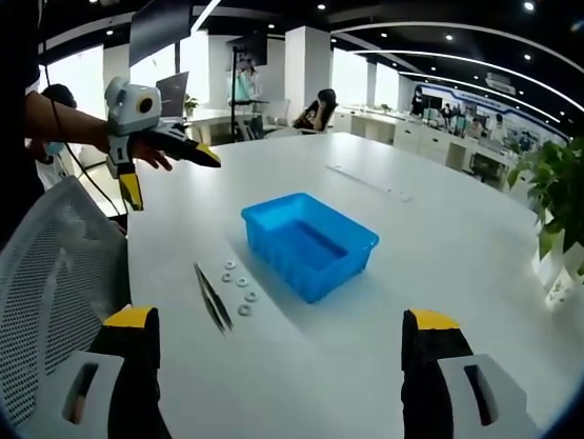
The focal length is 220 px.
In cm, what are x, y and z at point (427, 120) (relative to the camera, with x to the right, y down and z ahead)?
(301.8, -214.0, 389.8)

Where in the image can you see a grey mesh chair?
[49,270]

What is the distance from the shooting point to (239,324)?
0.218 metres

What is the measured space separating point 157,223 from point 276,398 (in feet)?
1.197

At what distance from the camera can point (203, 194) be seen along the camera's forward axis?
0.485 metres

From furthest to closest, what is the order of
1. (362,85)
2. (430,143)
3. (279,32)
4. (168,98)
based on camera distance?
(362,85)
(279,32)
(430,143)
(168,98)

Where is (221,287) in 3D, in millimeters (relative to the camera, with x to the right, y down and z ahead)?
(-88, 87, 261)

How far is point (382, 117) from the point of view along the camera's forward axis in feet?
10.525

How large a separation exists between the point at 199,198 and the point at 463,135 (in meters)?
5.287

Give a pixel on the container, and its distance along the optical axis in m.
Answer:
[309,241], 0.349 m

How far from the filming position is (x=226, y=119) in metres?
2.317

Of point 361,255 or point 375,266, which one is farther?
point 375,266

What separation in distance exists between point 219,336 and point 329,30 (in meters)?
5.136

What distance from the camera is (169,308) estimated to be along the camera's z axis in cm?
22.2

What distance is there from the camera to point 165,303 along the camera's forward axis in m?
0.227

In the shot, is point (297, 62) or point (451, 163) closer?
point (451, 163)

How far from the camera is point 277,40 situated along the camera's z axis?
3528mm

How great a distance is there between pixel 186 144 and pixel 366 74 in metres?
5.668

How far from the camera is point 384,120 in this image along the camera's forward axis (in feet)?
9.627
